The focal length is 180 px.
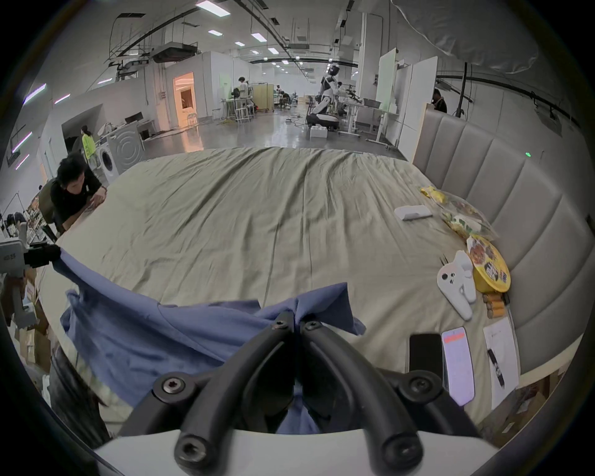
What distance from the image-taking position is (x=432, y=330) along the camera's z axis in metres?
0.233

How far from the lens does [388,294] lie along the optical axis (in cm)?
29.2

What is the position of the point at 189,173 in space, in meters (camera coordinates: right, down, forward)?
(-0.465, -0.280, 0.634)

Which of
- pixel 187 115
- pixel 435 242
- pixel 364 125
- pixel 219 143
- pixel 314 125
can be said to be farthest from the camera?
pixel 187 115

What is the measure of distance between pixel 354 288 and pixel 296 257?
0.127 metres

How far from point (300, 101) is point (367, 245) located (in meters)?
7.029

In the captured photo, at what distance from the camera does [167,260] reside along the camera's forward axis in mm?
320

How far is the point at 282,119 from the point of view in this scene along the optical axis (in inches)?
176.00

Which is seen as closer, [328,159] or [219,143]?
[328,159]

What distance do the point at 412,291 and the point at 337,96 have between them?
4279mm

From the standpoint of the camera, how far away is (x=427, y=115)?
1.925 feet

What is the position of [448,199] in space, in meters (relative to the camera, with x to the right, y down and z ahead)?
(0.594, -0.154, 0.515)

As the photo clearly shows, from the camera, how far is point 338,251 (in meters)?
0.363

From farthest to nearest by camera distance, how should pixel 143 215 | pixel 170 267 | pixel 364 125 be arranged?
pixel 364 125 → pixel 143 215 → pixel 170 267

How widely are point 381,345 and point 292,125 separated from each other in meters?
4.803

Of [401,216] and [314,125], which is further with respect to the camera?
[314,125]

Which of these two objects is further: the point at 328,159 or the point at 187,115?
the point at 187,115

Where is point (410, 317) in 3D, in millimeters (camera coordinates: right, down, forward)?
(205, 144, 256)

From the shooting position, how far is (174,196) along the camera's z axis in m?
0.503

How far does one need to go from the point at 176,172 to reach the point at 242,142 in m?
2.777

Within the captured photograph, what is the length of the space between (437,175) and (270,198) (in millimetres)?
744

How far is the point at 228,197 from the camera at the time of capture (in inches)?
19.45

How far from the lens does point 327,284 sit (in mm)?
308
